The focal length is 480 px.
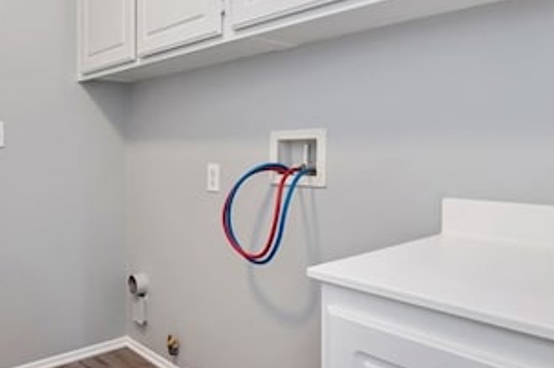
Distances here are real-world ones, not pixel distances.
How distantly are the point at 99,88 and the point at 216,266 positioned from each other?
1119 mm

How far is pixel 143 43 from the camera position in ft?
5.96

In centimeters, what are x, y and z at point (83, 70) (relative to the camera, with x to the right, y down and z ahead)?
(-97, -56, 221)

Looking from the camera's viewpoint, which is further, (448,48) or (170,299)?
(170,299)

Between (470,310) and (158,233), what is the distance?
175 centimetres

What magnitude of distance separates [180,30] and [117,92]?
0.94 metres

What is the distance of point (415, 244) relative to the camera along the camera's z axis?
129 centimetres

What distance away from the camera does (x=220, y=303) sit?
205 cm

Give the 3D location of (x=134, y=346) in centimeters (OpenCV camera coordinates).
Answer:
(-77, 86, 250)

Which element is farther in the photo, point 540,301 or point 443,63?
point 443,63

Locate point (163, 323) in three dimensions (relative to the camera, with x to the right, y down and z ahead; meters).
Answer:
(-0.57, 0.67, 2.32)

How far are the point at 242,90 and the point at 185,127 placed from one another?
392mm

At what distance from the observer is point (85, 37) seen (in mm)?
2172

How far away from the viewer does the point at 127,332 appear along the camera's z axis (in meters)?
2.56

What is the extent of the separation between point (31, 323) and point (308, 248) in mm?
1428

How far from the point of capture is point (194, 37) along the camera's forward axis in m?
1.60

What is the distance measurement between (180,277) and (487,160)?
4.65ft

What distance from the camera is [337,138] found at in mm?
1623

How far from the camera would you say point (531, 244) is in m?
1.27

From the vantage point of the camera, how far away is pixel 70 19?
7.21 ft

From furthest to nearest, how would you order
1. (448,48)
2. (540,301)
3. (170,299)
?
(170,299), (448,48), (540,301)

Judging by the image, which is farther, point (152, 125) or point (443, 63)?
point (152, 125)

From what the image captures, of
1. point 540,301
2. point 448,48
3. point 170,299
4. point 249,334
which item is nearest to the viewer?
point 540,301
